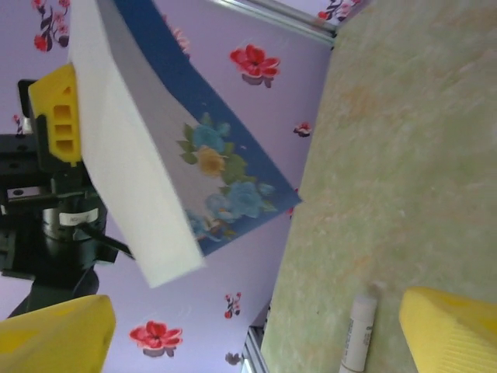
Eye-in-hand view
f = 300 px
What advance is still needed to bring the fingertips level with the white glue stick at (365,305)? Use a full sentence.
The along-axis distance from the fingertips to the white glue stick at (365,305) works out to 18.6 centimeters.
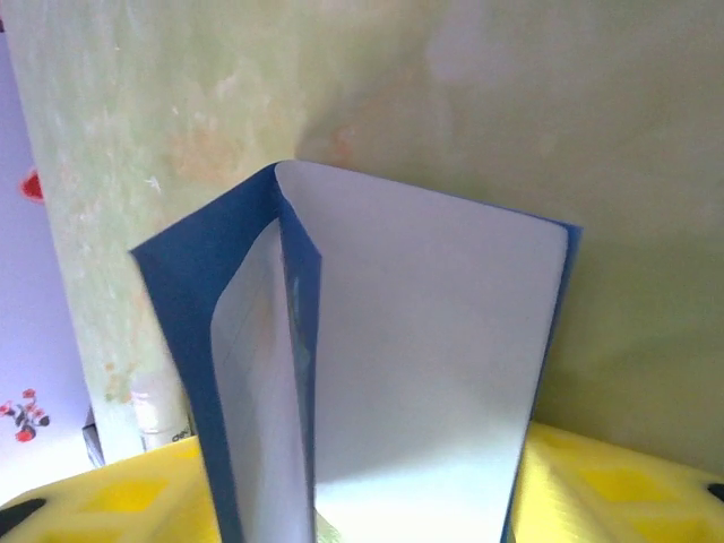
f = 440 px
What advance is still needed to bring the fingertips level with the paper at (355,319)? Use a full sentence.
The along-axis distance from the fingertips to the paper at (355,319) works out to 1.7 centimeters.
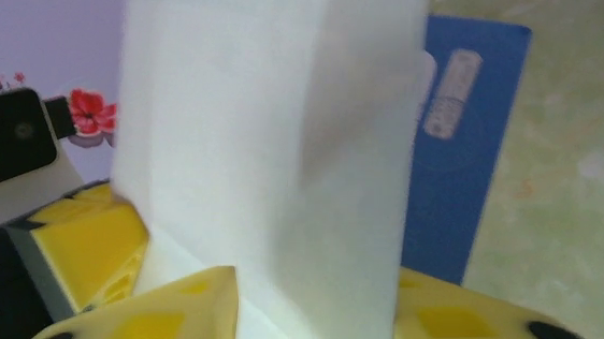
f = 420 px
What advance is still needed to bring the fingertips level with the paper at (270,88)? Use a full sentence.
The along-axis distance from the fingertips to the paper at (270,88) works out to 1.5 centimeters.
